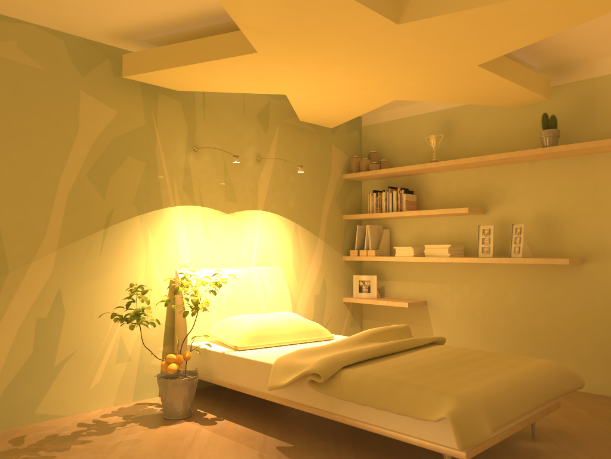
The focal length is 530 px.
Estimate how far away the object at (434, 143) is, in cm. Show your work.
Opposite edges: (434, 134), (435, 161)
True span ≈ 24.0 cm
Span in pixels = √((435 - 434)² + (161 - 134)²) = 27 px
Distance = focal length · true span / span in pixels = 530 · 24.0 / 27 = 471.1 cm
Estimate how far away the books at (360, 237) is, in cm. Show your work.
Opposite edges: (361, 225), (359, 250)
True span ≈ 24.2 cm
Span in pixels = √((361 - 359)² + (250 - 225)²) = 25 px
Distance = focal length · true span / span in pixels = 530 · 24.2 / 25 = 513.0 cm
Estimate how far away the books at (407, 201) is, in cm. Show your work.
Opposite edges: (406, 188), (406, 210)
True span ≈ 20.1 cm
Span in pixels = 210 - 188 = 22 px
Distance = focal length · true span / span in pixels = 530 · 20.1 / 22 = 484.2 cm
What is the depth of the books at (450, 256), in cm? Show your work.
Opposite edges: (425, 256), (463, 256)
True span ≈ 33.2 cm
Span in pixels = 463 - 425 = 38 px
Distance = focal length · true span / span in pixels = 530 · 33.2 / 38 = 463.1 cm
